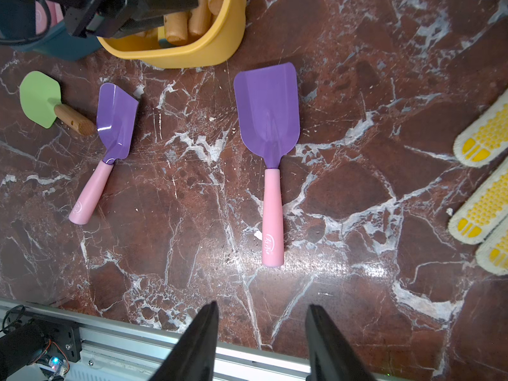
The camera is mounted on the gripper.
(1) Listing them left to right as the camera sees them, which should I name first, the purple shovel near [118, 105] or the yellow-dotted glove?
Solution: The purple shovel
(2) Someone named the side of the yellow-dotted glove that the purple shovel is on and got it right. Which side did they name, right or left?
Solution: Left
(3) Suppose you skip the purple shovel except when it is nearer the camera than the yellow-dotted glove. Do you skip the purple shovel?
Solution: Yes
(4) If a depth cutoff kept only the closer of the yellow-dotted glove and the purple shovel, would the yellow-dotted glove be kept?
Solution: Yes
